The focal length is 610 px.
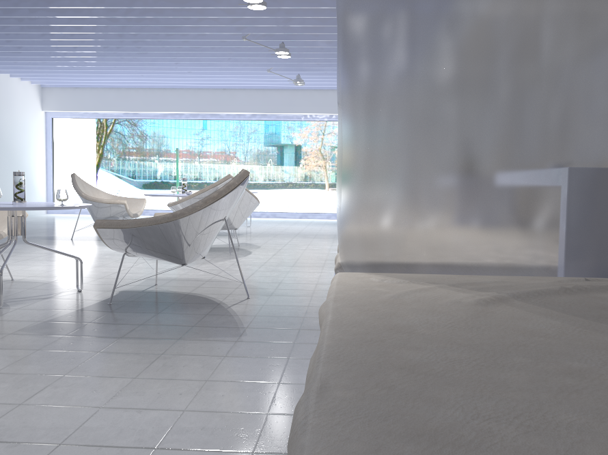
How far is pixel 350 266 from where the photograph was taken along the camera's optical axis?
6.63 feet

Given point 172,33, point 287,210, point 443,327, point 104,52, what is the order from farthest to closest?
point 287,210 → point 104,52 → point 172,33 → point 443,327

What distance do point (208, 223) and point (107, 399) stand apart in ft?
5.20

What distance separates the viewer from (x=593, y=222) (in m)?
1.98

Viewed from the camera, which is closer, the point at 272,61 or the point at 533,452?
the point at 533,452

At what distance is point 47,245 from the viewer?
20.8 ft

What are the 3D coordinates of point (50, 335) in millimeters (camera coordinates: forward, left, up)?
(2658, 1097, -471)

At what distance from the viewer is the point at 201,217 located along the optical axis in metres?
3.30

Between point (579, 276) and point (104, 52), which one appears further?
point (104, 52)

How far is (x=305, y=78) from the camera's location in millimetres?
10299

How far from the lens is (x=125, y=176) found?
44.7 feet

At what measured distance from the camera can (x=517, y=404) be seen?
760 mm

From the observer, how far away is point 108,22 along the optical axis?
22.9 feet

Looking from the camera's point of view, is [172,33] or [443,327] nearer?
[443,327]

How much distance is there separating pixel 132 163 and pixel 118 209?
731cm

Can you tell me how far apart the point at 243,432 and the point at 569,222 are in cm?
125

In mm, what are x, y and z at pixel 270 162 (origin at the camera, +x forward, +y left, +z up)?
(13317, 725, 1440)

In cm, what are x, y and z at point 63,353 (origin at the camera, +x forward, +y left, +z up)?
(239, 94, -49)

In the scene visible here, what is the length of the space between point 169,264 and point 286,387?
10.4 feet

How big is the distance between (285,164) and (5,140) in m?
5.47

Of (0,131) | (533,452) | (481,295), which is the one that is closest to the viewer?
(533,452)

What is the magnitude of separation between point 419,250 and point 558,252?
1.49 feet

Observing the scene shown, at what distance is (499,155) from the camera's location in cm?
201
